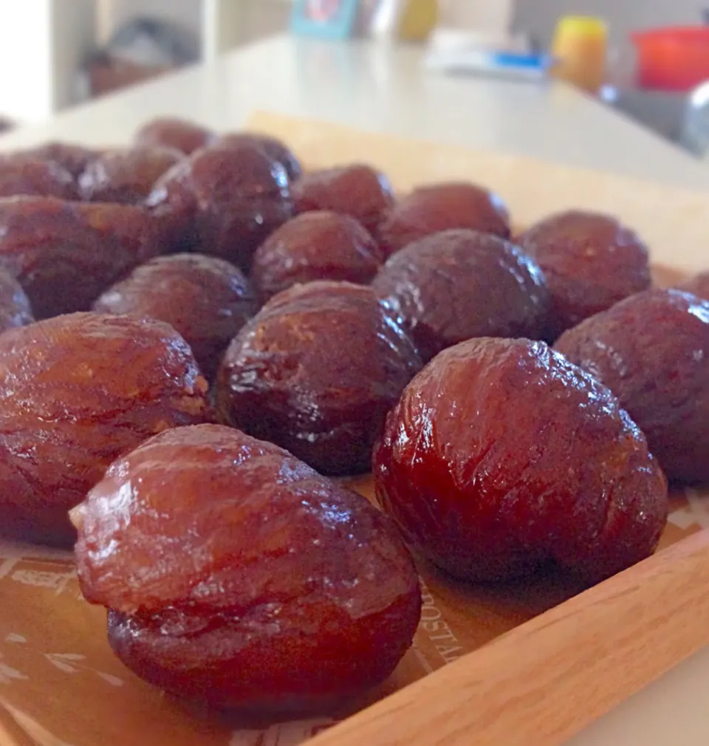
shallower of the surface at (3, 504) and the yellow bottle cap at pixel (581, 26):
surface at (3, 504)
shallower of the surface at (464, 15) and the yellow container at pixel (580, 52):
yellow container at pixel (580, 52)
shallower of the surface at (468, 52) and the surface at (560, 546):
surface at (560, 546)
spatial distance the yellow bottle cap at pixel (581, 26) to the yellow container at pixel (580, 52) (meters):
0.03
